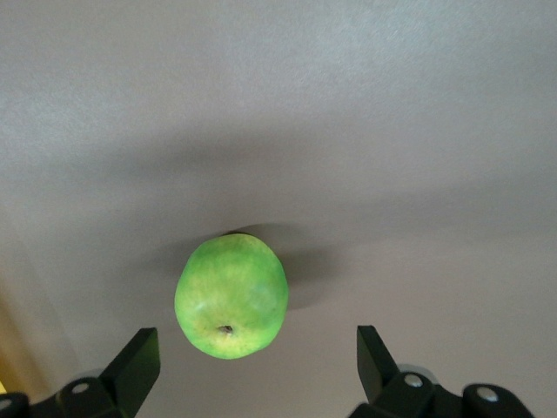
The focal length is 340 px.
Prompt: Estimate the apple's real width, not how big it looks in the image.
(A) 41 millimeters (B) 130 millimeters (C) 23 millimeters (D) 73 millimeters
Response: D

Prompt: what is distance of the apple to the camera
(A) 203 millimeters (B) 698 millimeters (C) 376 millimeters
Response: A

